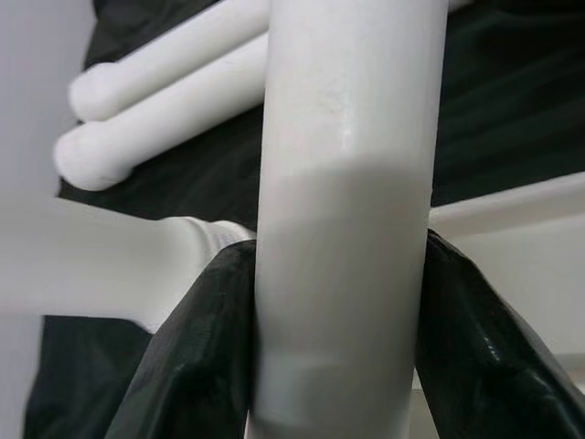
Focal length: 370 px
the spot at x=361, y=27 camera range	7 cm
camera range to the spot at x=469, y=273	7 cm
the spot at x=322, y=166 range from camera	7 cm
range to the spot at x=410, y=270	7 cm
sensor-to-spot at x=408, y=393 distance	8 cm
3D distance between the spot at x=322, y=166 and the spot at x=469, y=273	3 cm
